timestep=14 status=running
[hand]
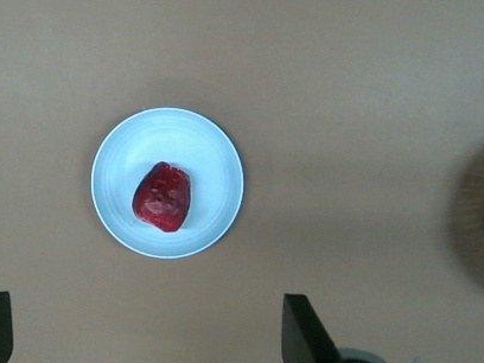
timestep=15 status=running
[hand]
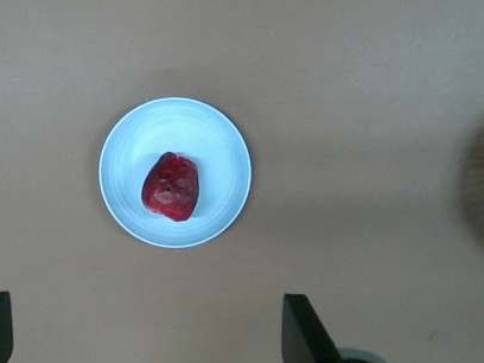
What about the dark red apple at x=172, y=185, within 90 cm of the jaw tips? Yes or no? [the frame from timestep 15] Yes.
